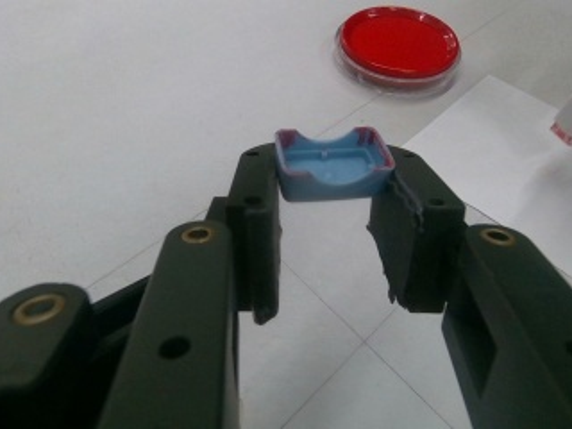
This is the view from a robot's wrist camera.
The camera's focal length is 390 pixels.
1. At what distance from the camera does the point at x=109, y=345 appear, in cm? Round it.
6 centimeters
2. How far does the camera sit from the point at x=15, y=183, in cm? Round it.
19 centimeters
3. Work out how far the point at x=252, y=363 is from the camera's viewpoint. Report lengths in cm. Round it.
14 centimeters
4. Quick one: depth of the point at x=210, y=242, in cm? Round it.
7 centimeters
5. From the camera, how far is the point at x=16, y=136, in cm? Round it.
21 centimeters
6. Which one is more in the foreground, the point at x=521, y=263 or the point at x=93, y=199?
the point at x=521, y=263
